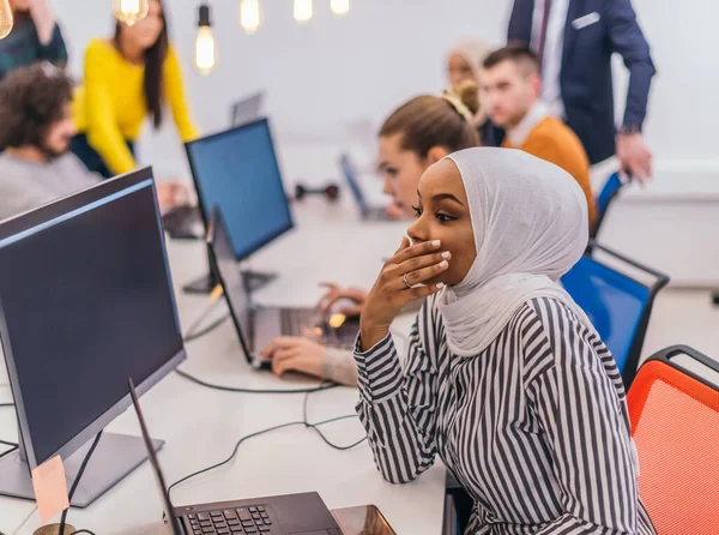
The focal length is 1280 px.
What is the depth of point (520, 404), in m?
2.028
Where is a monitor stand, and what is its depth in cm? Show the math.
Location: (211, 282)
Edges: (182, 287), (276, 277)
Size in the image = √((276 − 182)² + (287 − 277)²) = 95 px
Physical size ≈ 23.0 cm
Depth = focal length × physical size / size in the image = 1280 × 23.0 / 95 = 309.9 cm
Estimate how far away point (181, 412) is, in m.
2.429
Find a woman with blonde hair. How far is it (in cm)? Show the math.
Location: (402, 180)
Edges: (303, 372), (464, 82)
Size in the image = √((464 − 303)² + (372 − 82)²) = 332 px
Physical size ≈ 69.3 cm
Depth = focal length × physical size / size in the image = 1280 × 69.3 / 332 = 267.2 cm
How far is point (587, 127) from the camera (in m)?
4.195
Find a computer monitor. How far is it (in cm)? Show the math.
Location: (241, 185)
Edges: (224, 131), (251, 286)
Size in the image = √((251 − 224)² + (286 − 131)²) = 157 px
Physical size ≈ 38.0 cm
Depth = focal length × physical size / size in the image = 1280 × 38.0 / 157 = 309.8 cm
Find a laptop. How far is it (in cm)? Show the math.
Location: (266, 317)
Edges: (207, 250), (348, 348)
Size in the image = √((348 − 207)² + (348 − 250)²) = 172 px
Physical size ≈ 37.1 cm
Depth = focal length × physical size / size in the image = 1280 × 37.1 / 172 = 276.1 cm
